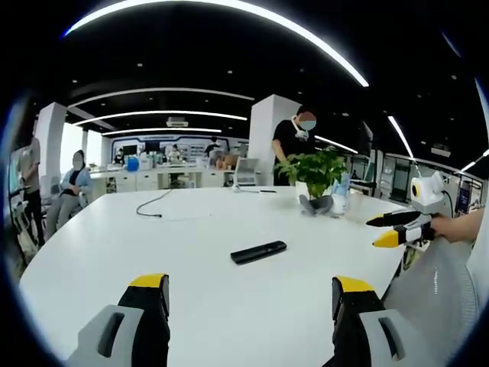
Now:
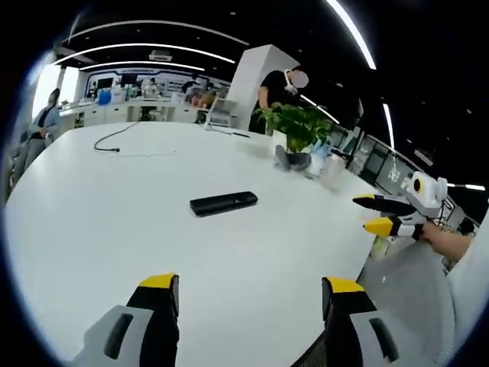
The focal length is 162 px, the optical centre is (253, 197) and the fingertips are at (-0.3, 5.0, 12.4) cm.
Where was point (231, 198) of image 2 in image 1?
[264, 248]
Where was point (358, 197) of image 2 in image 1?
[370, 220]
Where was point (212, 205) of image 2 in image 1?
[248, 255]
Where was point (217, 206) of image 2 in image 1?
[253, 256]
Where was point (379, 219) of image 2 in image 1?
[385, 233]
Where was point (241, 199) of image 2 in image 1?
[272, 247]
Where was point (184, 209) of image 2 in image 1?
[224, 260]
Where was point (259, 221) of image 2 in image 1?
[290, 263]
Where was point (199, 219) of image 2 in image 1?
[239, 267]
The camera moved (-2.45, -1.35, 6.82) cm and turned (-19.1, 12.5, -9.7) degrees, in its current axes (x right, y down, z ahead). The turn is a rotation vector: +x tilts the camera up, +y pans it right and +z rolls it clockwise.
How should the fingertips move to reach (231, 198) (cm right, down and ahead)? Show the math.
Same point in image 1: (264, 248)
Lens distortion: small
Corrected for the turn = (264, 248) rotated by (19.1, -12.5, 9.7) degrees = (225, 191)
Shift in y = 191 - 198 = -7 px, too small to triangulate
Estimated depth ≈ 33.4 cm
Right of the camera ≈ -4.7 cm
Down from the camera ≈ 0.3 cm
From the fingertips = (right, down, depth) - fingertips = (-4.7, 0.3, 33.4) - (-0.3, 5.0, 12.4) = (-4.4, -4.7, 21.0) cm
Between the fingers? no
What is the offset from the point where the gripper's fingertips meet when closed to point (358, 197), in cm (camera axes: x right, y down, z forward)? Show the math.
Same point in image 1: (370, 220)
Lens distortion: too large to triangulate
Estimated depth ≈ 27.9 cm
Right of the camera ≈ 21.3 cm
Down from the camera ≈ 0.1 cm
From the fingertips = (right, down, depth) - fingertips = (21.3, 0.1, 27.9) - (-0.3, 5.0, 12.4) = (21.6, -4.9, 15.5) cm
Between the fingers? no
